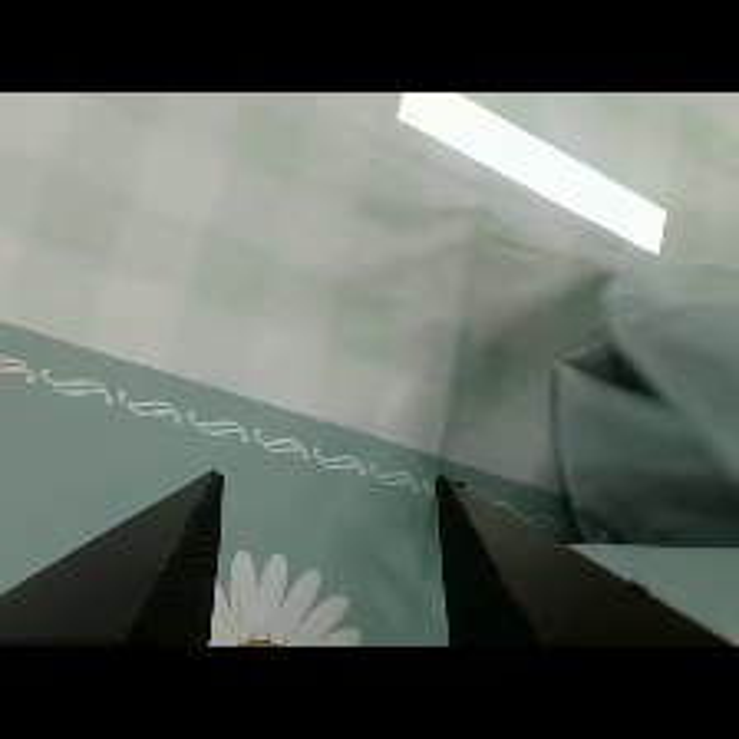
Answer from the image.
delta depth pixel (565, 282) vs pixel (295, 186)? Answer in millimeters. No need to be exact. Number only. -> 79
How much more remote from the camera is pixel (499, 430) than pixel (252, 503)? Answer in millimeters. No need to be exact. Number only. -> 76
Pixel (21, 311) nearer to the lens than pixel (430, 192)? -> yes
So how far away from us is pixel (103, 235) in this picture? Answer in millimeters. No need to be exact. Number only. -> 372
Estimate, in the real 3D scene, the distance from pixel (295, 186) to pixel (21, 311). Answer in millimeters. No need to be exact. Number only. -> 157
